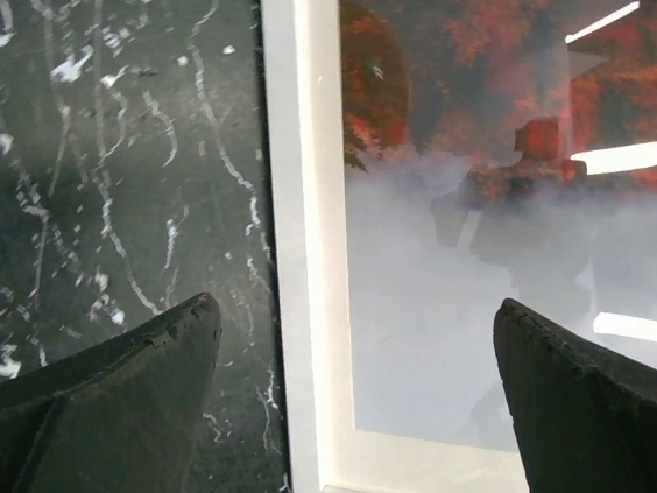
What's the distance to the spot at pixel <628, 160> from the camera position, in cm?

26 cm

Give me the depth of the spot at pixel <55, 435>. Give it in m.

0.07 m

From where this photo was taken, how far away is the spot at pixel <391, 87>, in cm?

29 cm

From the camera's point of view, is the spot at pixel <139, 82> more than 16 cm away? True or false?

True

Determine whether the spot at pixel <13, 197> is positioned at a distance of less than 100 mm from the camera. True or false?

False

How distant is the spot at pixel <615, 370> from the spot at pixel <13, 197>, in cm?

27 cm

